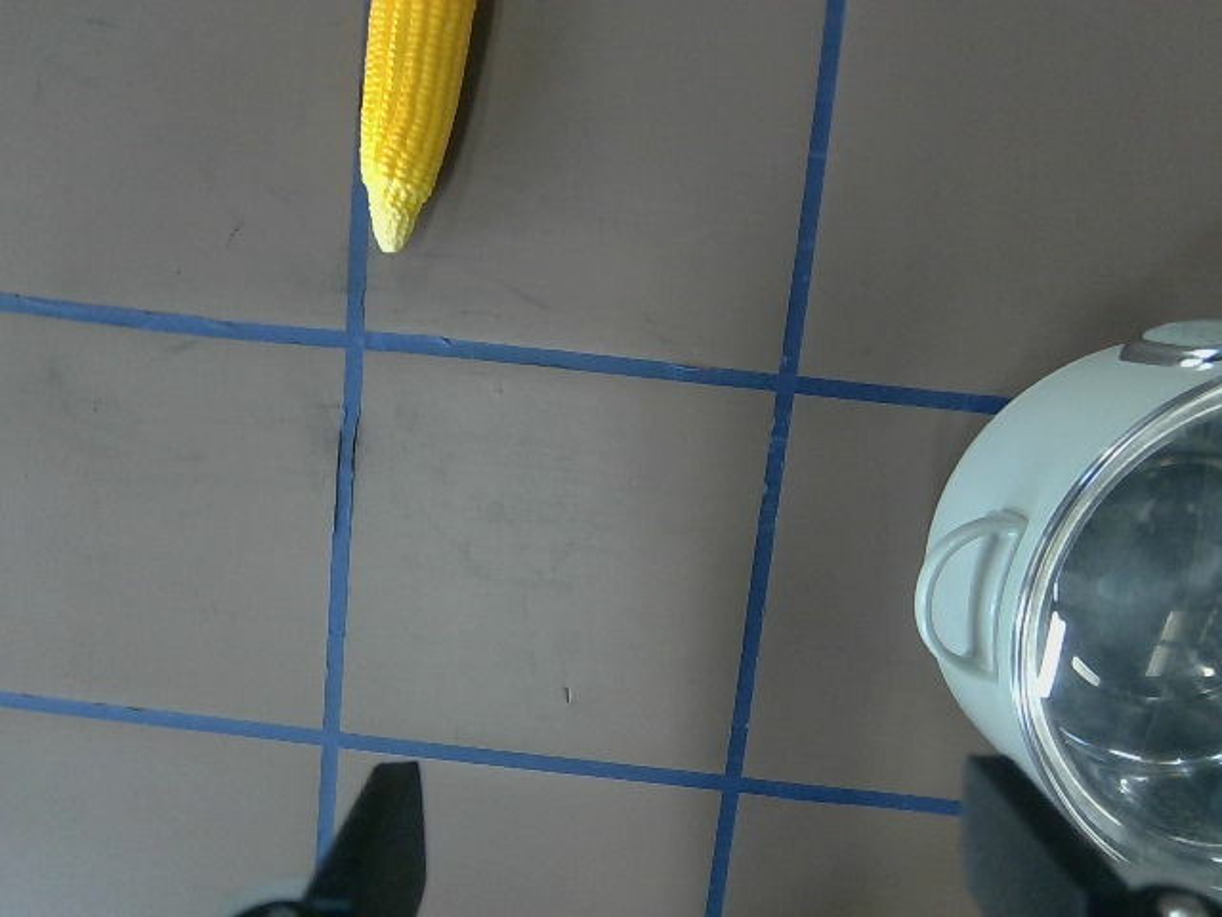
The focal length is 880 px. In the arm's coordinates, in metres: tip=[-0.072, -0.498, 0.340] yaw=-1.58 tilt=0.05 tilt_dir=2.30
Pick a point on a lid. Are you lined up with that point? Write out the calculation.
Lid: at (1117, 667)
Where the gripper would land: (661, 479)
Error right in the image: about 0.232 m
Error up in the image: about -0.089 m
Image right, in the arm's axes = (cos(yaw), sin(yaw)) = (cos(-1.58), sin(-1.58)) = (-0.009, -1.000)
Image up, in the arm's axes = (-sin(yaw), cos(yaw)) = (1.000, -0.009)
Move = error right * image right + error up * image up = 0.232 * (-0.009, -1.000) + (-0.089) * (1.000, -0.009) = (-0.091, -0.231) m
New position = tip + move = (-0.072, -0.498) + (-0.091, -0.231) = (-0.163, -0.729) m
Distance to move = sqrt((-0.091)^2 + (-0.231)^2) = 0.248 m
Lined up (within 0.02 m)? 0.248 >= 0.02, so no
